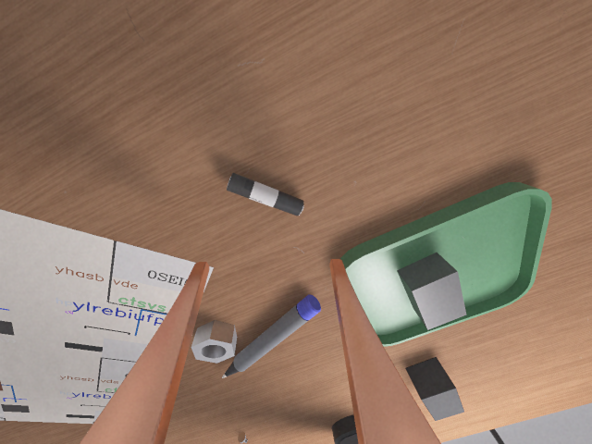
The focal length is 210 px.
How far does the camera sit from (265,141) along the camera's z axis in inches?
4.37

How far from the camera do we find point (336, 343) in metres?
0.219

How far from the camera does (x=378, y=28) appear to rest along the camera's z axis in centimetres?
9.2

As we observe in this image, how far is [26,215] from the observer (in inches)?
4.64

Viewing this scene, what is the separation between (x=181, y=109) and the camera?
0.100 metres

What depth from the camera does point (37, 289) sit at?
5.68 inches

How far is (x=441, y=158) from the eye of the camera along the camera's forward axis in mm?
126

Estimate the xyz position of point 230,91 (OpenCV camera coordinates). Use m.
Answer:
(-0.031, -0.062, 0.098)

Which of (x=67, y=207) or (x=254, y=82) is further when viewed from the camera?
(x=67, y=207)

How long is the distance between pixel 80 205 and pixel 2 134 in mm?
41

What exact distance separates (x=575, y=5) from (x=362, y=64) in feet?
0.328

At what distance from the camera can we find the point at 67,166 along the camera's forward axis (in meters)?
0.107

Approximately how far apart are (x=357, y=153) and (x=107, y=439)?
0.505 ft

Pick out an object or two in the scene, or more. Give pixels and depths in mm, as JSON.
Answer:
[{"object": "marker", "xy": [275, 334], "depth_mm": 177}, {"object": "battery", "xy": [265, 194], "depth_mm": 116}, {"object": "block", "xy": [433, 290], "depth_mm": 152}, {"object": "tray", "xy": [470, 245], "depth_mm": 162}, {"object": "bolt", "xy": [242, 437], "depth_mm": 311}, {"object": "nut", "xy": [215, 337], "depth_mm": 169}]

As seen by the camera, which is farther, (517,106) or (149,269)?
(149,269)

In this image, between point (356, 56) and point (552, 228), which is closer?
point (356, 56)

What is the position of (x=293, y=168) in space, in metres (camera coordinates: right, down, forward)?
(-0.001, -0.031, 0.120)

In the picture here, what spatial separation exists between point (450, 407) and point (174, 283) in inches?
13.99
